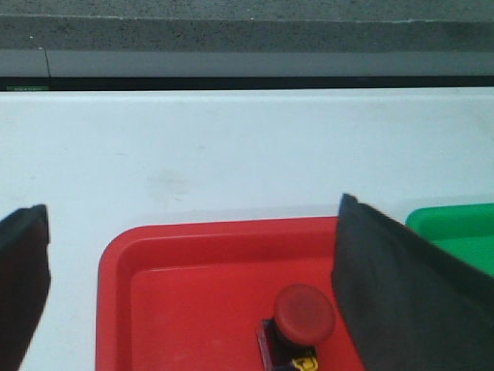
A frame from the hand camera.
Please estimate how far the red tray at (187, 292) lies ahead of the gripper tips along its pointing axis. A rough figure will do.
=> 21 cm
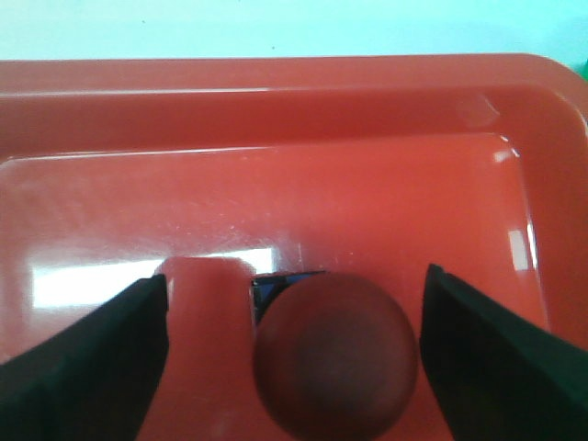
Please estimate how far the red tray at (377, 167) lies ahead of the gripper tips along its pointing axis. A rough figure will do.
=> 7 cm
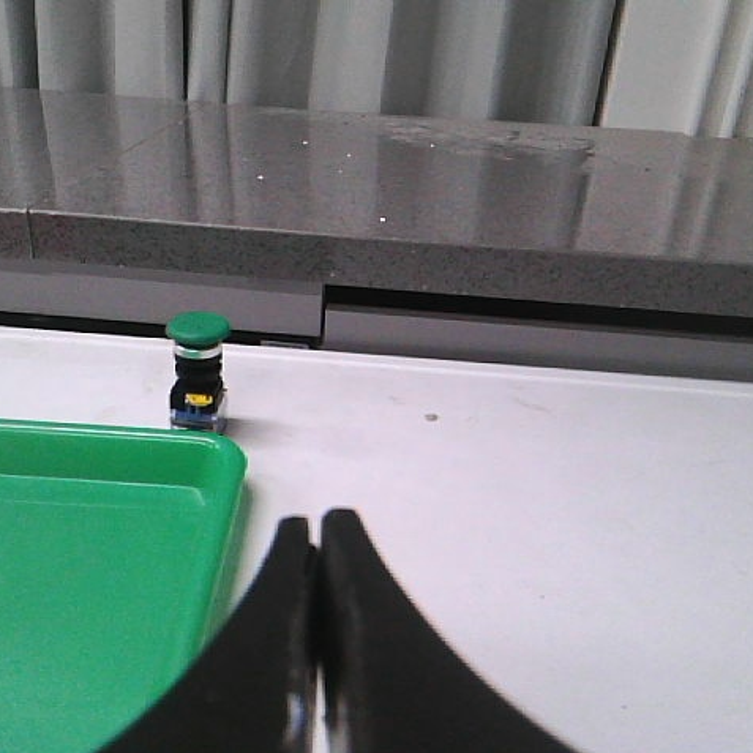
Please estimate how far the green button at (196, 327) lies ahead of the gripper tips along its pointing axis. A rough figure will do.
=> 34 cm
